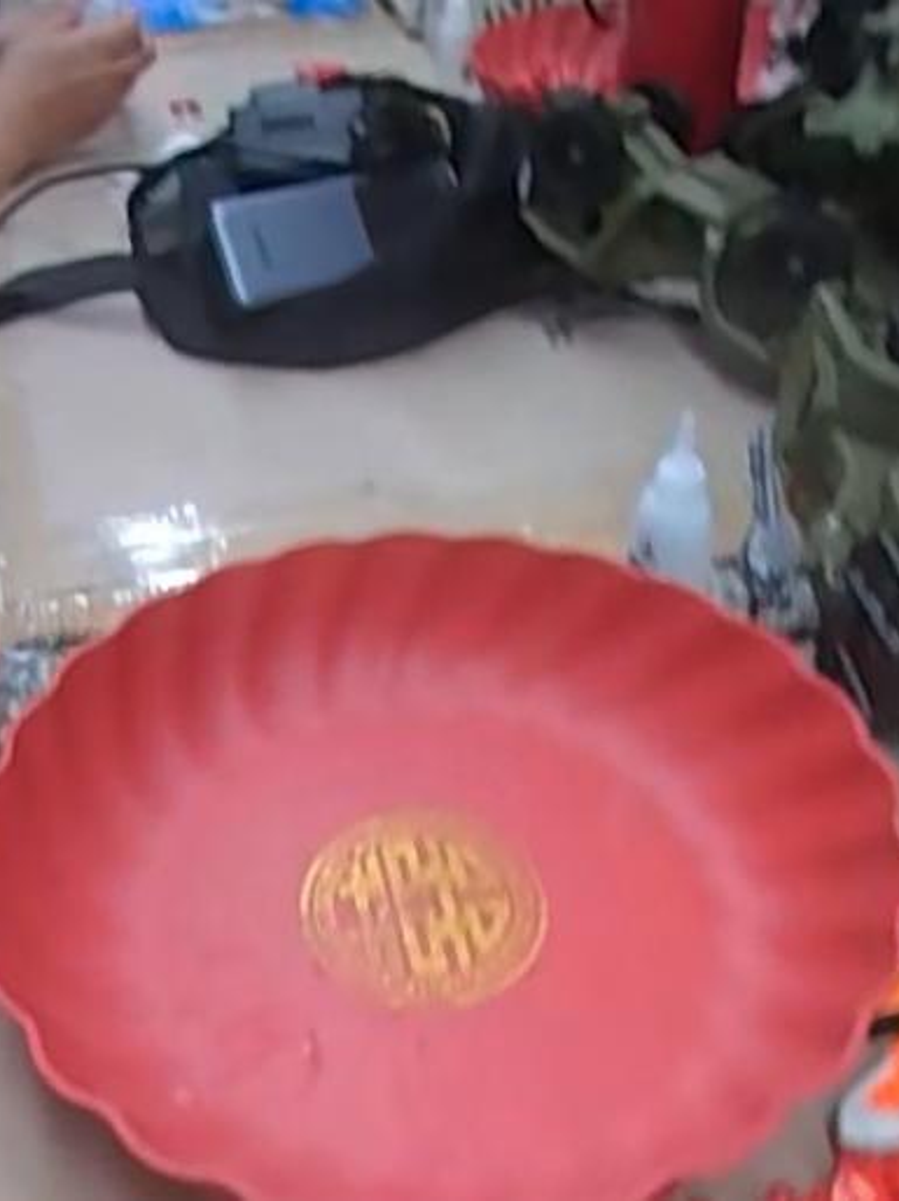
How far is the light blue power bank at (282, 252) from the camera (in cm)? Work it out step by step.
Opposite edges: (219, 260), (364, 222)
True span ~ 7.3 cm
Span in the image = sqrt((364 - 219)**2 + (260 - 222)**2) = 150 px
Focal length ~ 1340 px
Distance = focal length * true span / span in the image = 1340 * 7.3 / 150 = 65.2 cm
